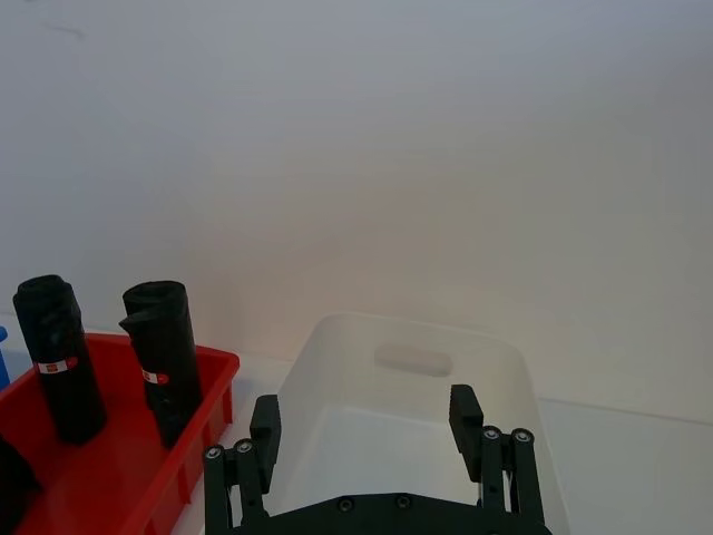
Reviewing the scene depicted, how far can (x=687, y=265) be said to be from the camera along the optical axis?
0.417 metres

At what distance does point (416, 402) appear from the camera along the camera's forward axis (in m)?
0.445

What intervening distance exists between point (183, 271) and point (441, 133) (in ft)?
1.072

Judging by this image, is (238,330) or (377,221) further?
(238,330)

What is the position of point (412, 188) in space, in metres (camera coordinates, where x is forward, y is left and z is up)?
(0.429, -0.056, 0.077)

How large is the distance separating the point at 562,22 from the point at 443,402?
0.353 m

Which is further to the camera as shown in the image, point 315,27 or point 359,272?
point 359,272

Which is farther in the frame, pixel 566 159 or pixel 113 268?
pixel 113 268

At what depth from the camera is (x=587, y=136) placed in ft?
1.264

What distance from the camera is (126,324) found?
331mm

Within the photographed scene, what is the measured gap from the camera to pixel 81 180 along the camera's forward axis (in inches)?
18.91

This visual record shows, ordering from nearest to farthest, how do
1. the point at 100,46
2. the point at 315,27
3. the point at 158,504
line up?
the point at 158,504, the point at 315,27, the point at 100,46

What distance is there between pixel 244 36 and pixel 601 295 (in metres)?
0.427

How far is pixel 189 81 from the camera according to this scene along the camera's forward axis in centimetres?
41.9

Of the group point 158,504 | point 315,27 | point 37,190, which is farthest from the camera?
point 37,190

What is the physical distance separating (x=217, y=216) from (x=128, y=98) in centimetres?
14.3

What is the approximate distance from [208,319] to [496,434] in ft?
1.485

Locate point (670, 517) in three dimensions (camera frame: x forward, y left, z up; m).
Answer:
(0.386, -0.279, -0.221)

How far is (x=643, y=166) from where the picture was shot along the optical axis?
388mm

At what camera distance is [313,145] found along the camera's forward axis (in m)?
0.427

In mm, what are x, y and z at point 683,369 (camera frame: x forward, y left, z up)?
(462, -349, -108)

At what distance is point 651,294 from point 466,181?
220mm

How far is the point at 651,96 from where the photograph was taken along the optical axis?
36.4cm
